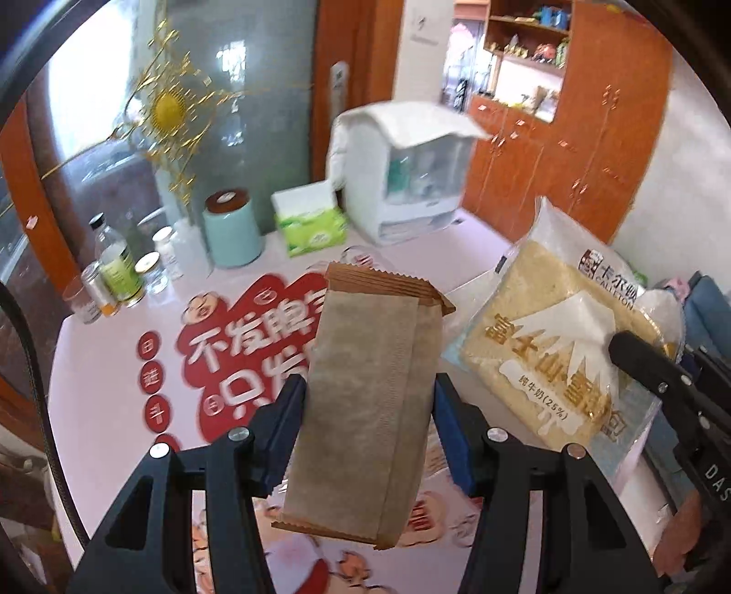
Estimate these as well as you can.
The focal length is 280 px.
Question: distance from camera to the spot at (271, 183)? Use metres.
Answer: ~0.562m

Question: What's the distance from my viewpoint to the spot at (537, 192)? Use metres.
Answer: ~1.537m

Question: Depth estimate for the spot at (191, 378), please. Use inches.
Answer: ~14.0in

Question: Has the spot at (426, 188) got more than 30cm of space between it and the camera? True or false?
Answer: true

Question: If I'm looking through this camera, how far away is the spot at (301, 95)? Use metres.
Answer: ~0.443m

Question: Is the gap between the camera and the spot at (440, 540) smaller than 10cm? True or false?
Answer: false

